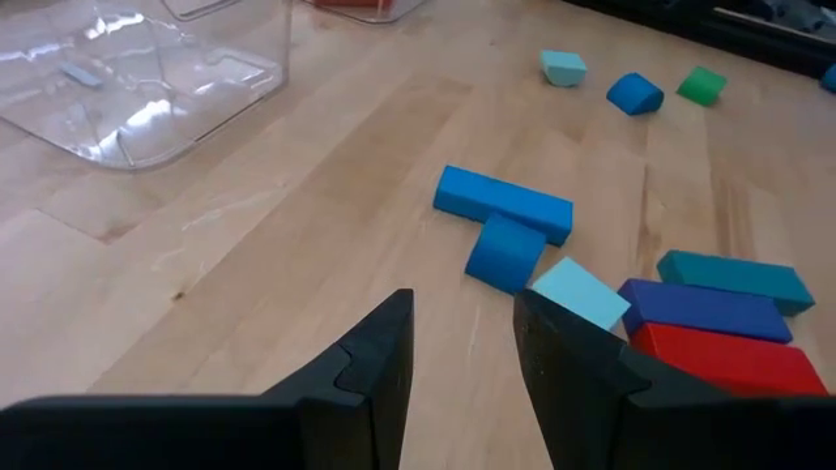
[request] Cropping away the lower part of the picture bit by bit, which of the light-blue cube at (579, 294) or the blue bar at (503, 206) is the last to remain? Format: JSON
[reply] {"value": "the blue bar"}
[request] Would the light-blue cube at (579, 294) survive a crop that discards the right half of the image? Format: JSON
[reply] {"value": "no"}
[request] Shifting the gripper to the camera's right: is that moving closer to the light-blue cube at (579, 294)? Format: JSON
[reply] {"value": "yes"}
